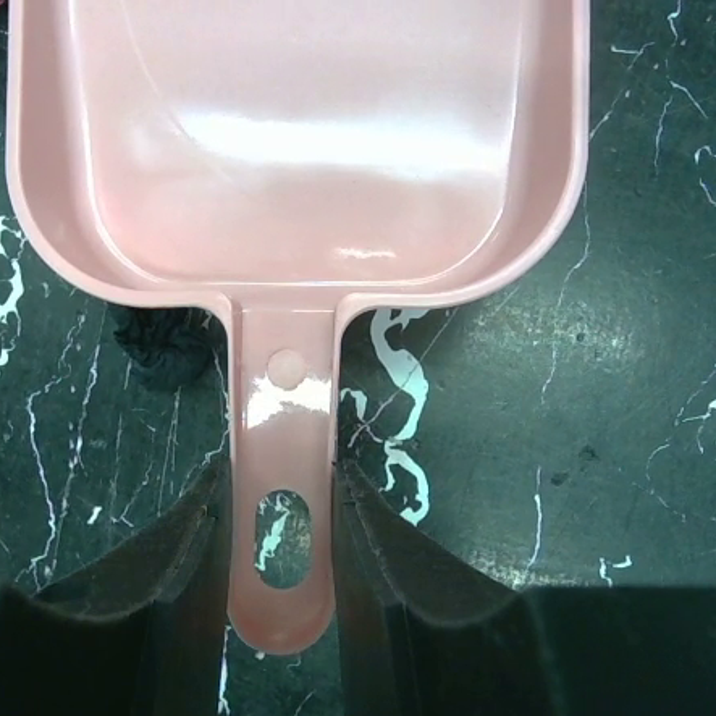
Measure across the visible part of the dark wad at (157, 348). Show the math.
Actual size ≈ 3.9 cm
Edges: (121, 346), (214, 352)
Size in the image = sqrt((214 - 121)^2 + (352 - 346)^2) = 93 px
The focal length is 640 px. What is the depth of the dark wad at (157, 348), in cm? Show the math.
Distance = focal length * actual size / size in the image = 640 * 3.9 / 93 = 26.8 cm
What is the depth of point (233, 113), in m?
0.174
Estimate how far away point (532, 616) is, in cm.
3.7
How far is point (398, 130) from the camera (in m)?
0.171
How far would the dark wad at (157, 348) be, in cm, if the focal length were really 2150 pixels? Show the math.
Distance = focal length * actual size / size in the image = 2150 * 3.9 / 93 = 90.2 cm
